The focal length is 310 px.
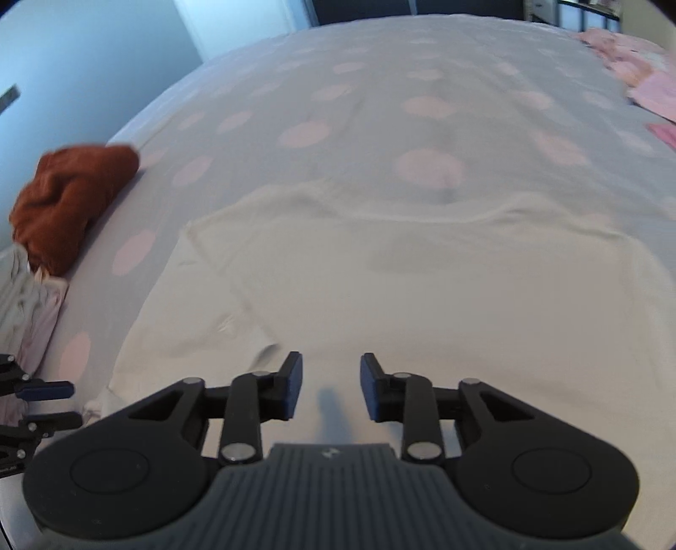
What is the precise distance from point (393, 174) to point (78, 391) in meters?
0.403

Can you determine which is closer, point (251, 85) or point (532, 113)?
point (532, 113)

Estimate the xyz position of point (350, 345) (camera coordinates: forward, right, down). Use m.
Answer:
(0.208, 0.011, 0.039)

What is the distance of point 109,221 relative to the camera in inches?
16.21

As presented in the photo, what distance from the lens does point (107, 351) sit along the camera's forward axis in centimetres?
25.7

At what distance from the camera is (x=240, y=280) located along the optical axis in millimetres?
264

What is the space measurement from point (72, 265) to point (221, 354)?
368 mm

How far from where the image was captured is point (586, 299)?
17.9 cm

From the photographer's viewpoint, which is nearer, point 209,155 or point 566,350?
point 566,350

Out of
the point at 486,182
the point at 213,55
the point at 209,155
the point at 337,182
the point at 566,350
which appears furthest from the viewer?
the point at 213,55

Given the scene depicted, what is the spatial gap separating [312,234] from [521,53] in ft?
2.285

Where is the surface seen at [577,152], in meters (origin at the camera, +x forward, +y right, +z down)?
(0.268, 0.288, -0.158)

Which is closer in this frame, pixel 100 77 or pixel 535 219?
pixel 535 219

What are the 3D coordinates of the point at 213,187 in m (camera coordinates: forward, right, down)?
(0.369, -0.153, -0.124)

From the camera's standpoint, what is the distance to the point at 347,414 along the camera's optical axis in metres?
0.182

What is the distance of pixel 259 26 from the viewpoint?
67.30 inches

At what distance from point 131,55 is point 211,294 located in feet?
7.567

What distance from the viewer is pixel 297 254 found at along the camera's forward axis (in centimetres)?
26.4

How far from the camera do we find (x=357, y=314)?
8.67 inches

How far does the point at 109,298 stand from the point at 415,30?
40.23 inches

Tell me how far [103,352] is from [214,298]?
5.75 inches

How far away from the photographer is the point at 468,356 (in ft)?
0.603

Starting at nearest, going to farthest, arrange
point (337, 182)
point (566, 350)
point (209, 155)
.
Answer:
point (566, 350)
point (337, 182)
point (209, 155)
